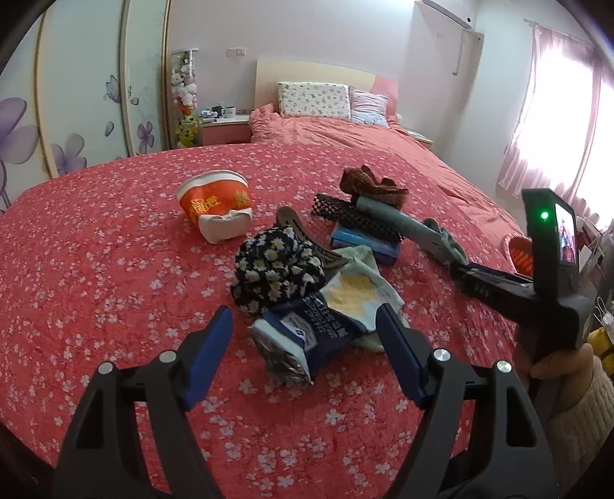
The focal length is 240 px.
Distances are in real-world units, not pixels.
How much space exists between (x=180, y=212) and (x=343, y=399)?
10.55 inches

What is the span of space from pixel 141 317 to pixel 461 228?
0.43 metres

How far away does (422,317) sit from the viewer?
0.635ft

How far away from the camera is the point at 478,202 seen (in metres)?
1.06

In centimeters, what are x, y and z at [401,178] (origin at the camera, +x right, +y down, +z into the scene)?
(18.6, -14.4, 42.3)

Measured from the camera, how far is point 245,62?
1.56 metres

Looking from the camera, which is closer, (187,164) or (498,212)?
(187,164)

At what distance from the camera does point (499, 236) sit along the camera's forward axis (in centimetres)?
82.2

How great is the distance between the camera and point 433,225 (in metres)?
0.24

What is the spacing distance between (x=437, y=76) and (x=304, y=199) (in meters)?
3.01

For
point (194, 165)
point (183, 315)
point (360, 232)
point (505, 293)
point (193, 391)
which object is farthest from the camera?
point (194, 165)

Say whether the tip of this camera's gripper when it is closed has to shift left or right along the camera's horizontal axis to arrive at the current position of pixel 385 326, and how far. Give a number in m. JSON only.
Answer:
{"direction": "right", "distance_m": 0.037}

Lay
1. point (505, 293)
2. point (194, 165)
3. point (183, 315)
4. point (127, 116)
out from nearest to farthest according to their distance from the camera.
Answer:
point (505, 293) → point (183, 315) → point (194, 165) → point (127, 116)

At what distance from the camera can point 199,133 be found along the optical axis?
174.6 centimetres

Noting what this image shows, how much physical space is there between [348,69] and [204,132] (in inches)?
57.59

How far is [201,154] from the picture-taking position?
412 millimetres

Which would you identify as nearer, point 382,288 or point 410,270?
point 382,288

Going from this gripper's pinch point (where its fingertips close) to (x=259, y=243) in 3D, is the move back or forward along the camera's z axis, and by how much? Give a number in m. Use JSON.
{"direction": "forward", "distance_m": 0.036}

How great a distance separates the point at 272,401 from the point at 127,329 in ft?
0.42

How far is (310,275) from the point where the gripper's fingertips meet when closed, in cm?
3.6

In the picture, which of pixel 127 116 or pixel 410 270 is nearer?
pixel 410 270

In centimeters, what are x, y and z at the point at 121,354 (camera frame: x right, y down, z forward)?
(-14.3, 7.9, 12.7)

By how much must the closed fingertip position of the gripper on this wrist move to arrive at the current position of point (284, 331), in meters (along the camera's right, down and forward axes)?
(-0.013, 0.013, 0.006)

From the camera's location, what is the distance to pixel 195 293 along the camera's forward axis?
7.23 inches

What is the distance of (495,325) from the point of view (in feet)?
0.62

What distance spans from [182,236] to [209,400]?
17.4 cm

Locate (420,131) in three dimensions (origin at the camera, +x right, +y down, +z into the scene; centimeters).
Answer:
(141.8, -148.8, 242.2)
